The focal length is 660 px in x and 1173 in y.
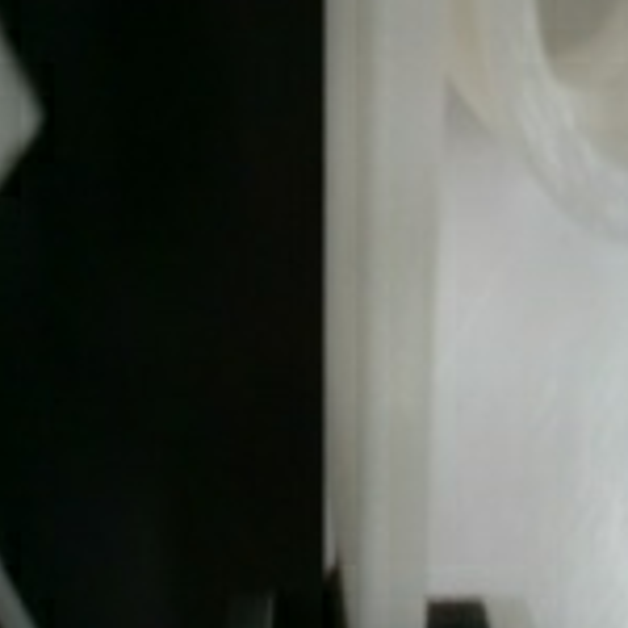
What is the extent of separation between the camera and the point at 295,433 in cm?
9.9

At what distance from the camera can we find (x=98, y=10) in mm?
87

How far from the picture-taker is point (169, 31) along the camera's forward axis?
0.291 feet

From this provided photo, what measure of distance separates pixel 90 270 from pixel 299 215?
29 mm

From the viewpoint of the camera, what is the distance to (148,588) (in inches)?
3.93

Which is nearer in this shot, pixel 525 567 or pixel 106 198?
pixel 106 198

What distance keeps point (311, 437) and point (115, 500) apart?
0.029 metres

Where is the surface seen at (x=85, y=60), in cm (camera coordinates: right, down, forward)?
(-3.0, -1.9, 8.8)

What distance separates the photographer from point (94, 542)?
9.8 centimetres

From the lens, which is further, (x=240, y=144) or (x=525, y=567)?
(x=525, y=567)

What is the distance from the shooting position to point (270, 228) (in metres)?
0.094

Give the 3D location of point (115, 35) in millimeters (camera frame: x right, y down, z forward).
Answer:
(-26, -21, 88)

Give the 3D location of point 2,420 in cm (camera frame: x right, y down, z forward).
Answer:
(-4.3, 0.8, 9.4)

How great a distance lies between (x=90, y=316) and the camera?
93 millimetres

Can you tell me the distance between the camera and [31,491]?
0.096 m

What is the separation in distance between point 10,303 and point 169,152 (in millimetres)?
25

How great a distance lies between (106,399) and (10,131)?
29 mm

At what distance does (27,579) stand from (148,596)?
17mm

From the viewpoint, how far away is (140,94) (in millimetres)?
89
